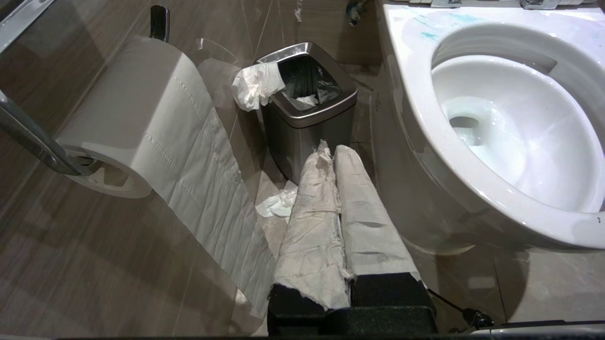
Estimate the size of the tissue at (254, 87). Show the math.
Physical size ≈ 10.8 cm
Endpoints: (232, 95), (281, 78)
Size in pixels = √((281 - 232)² + (95 - 78)²) = 52 px
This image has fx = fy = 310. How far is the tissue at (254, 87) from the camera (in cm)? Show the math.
Depth = focal length · physical size / size in pixels = 310 · 10.8 / 52 = 64.4 cm
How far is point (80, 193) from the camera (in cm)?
26.1
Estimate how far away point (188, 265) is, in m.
0.490
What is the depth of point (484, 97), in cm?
65.7
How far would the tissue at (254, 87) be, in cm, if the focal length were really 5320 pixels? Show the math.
Depth = focal length · physical size / size in pixels = 5320 · 10.8 / 52 = 1104.9 cm
